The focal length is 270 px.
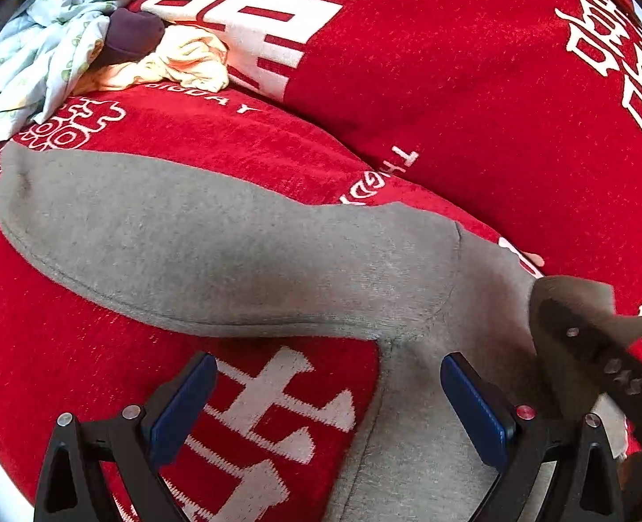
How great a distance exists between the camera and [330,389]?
0.133 m

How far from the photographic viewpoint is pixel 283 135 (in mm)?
282

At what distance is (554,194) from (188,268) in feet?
1.276

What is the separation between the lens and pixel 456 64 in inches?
8.77

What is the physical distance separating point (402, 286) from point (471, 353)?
68mm

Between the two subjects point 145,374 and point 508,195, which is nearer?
point 145,374

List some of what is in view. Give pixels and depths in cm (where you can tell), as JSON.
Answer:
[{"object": "backrest", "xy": [458, 84], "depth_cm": 23.5}, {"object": "pale printed garment", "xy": [37, 52]}, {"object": "small grey sweater", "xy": [246, 257], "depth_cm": 16.5}]

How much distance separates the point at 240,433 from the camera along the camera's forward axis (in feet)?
0.358

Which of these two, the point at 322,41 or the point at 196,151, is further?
the point at 322,41

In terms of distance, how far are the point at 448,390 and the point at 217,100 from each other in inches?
14.85

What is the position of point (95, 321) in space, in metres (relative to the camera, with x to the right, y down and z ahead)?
(-0.129, 0.032, 0.113)

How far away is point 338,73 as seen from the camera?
0.269m

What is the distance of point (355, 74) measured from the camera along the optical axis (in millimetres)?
265

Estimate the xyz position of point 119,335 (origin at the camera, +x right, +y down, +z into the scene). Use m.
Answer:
(-0.113, 0.039, 0.118)

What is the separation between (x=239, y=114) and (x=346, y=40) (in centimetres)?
15.7

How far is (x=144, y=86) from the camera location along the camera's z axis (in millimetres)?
279

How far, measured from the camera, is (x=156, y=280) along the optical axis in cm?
13.5

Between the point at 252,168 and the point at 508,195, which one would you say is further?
the point at 508,195
